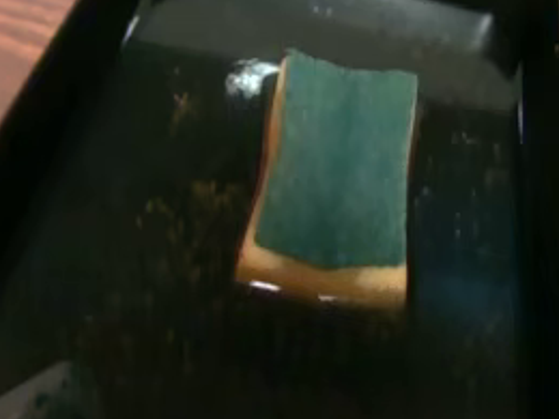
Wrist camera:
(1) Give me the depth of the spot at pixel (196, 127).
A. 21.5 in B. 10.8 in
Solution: B
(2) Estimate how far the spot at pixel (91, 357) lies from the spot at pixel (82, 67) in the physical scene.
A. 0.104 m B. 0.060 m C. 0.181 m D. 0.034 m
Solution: A
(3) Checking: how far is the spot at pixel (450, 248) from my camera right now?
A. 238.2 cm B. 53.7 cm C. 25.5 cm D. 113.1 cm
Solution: C
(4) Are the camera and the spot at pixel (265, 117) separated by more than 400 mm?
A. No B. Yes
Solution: A
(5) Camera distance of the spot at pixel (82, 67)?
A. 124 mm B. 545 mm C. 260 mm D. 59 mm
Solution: C
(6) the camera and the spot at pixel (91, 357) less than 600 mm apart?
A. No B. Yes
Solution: B
